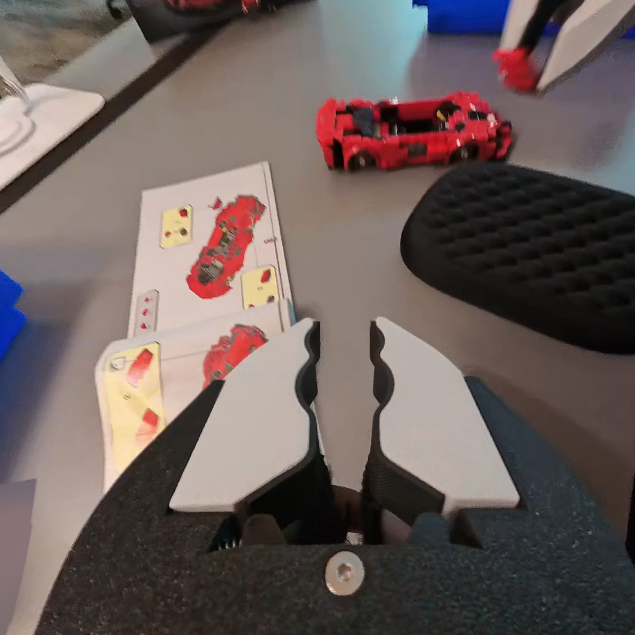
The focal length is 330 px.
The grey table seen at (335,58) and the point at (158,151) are 10 inches apart.
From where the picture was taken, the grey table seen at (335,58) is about 17 inches away.
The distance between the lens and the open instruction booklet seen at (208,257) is 11 inches.
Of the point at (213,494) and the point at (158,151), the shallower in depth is the point at (213,494).
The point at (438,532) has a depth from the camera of 2 inches.
